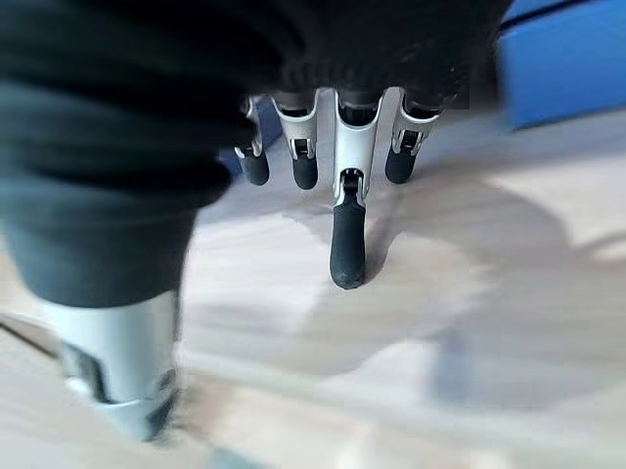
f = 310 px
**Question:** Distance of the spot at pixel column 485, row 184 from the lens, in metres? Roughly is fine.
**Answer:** The camera is 0.16 m from the spot at pixel column 485, row 184.

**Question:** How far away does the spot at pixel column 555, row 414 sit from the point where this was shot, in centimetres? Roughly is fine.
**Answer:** The spot at pixel column 555, row 414 sits about 9 cm away.

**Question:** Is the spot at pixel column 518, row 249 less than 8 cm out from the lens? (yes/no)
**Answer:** No.

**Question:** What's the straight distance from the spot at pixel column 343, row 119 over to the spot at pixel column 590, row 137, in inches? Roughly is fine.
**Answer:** I get 5 in.

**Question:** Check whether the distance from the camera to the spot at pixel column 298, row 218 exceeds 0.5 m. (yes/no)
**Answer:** No.

